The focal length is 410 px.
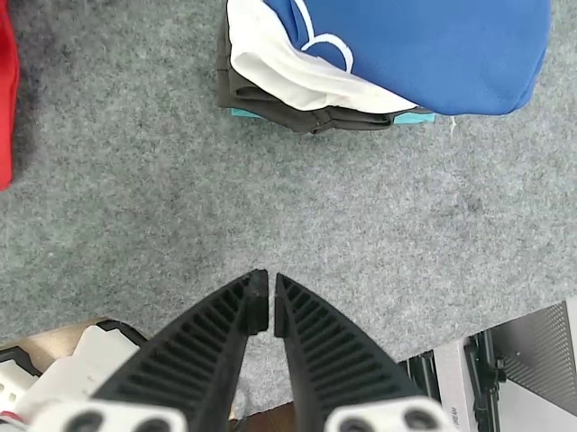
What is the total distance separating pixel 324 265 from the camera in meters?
0.277

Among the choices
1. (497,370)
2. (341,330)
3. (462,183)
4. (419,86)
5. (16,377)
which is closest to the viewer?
(341,330)

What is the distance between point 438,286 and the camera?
306mm

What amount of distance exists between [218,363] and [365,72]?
0.154m

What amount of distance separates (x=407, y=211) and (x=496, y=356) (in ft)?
2.803

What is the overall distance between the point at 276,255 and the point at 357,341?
6.63 inches

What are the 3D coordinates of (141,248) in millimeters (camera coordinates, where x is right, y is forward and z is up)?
(-92, 240, -19)

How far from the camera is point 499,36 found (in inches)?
7.48

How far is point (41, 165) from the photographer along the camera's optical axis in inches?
8.66

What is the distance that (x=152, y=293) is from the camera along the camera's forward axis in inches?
9.64

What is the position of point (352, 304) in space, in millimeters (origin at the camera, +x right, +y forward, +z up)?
(39, 287, -62)

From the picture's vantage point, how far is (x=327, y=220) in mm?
273

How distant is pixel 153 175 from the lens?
237 mm

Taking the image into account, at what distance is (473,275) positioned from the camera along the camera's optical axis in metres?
0.315

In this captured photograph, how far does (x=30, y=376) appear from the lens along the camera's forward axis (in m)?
0.228

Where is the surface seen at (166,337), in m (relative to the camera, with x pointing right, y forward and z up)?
(-0.031, 0.096, -0.029)

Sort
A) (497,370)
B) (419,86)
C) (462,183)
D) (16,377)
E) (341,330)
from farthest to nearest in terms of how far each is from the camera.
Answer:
(497,370), (462,183), (16,377), (419,86), (341,330)

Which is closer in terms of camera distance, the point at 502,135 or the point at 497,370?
the point at 502,135

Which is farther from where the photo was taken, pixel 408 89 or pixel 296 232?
pixel 296 232

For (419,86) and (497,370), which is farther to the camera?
(497,370)

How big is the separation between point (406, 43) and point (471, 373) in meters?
1.017

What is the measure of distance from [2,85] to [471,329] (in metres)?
0.343

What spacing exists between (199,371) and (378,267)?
0.710 ft
